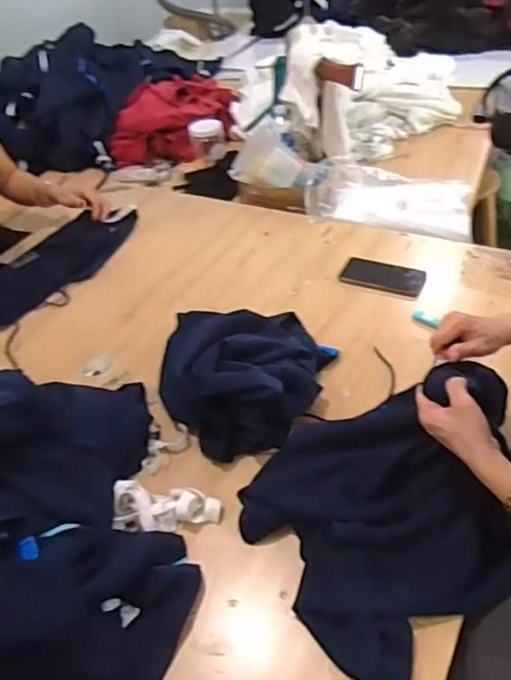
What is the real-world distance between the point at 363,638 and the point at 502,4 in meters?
2.318

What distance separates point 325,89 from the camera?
4.641 ft

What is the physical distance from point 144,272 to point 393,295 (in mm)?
547

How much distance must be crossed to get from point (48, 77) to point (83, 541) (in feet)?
5.027

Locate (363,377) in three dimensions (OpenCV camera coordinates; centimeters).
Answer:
(18.0, 6.3, 93.0)

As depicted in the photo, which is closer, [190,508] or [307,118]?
[190,508]

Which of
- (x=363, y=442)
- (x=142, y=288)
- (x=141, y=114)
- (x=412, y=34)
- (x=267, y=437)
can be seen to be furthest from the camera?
(x=412, y=34)

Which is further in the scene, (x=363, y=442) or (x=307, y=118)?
(x=307, y=118)

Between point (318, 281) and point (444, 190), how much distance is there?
0.457m

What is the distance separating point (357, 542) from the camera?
67.1 cm

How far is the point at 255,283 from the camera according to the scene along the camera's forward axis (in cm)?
114.6

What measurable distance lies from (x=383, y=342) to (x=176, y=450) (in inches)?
15.63

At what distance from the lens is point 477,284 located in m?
1.064

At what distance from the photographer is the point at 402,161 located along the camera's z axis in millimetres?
1575

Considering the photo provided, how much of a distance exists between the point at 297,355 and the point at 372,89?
1138mm

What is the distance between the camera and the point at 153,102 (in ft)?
5.827

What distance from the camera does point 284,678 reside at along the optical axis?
0.621 metres

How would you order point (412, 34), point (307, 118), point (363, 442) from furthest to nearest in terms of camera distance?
point (412, 34)
point (307, 118)
point (363, 442)

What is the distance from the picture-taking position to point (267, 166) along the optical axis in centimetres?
131.4

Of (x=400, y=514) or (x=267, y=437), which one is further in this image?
(x=267, y=437)

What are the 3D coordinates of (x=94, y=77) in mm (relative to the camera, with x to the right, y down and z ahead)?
(-495, -814, 1777)

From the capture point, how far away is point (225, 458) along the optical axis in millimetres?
832

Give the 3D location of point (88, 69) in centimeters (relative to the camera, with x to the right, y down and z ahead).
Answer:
(-51.9, -84.5, 179.4)
